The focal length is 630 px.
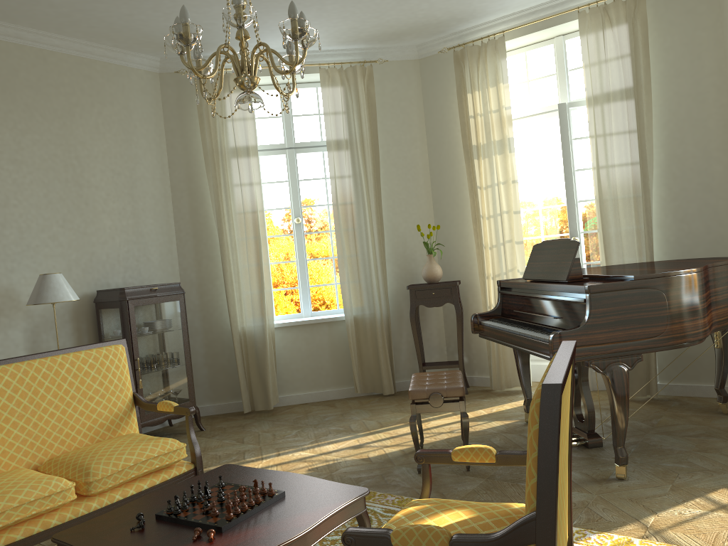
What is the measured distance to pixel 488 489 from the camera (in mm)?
3734

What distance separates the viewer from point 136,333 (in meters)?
5.33

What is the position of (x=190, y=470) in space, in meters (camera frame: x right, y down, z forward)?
(-0.94, 1.07, 3.42)

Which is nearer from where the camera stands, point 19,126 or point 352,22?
point 19,126

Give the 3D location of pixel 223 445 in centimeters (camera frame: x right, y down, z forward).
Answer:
(-117, 143, 525)

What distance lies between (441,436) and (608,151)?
2.82 meters

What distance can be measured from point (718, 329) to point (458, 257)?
282 cm

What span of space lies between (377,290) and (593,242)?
2132mm

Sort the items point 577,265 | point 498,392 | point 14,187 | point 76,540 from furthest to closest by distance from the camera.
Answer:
point 498,392
point 14,187
point 577,265
point 76,540

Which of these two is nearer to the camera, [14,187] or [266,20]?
[14,187]

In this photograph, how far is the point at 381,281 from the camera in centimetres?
651

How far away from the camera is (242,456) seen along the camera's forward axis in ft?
16.0

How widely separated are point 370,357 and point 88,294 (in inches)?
109

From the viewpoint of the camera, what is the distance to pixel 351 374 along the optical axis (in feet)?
21.8

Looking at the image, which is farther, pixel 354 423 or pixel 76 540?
pixel 354 423

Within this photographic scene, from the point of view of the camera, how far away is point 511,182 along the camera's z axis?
6080 mm

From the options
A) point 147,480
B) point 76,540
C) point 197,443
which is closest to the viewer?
point 76,540

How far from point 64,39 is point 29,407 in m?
3.61

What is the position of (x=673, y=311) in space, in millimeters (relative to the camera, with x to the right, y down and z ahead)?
(1802, 221, 3669)

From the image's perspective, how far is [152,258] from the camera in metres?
6.14

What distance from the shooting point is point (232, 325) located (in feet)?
20.4

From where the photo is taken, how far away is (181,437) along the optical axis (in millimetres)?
5634

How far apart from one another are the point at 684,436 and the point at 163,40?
5.40m
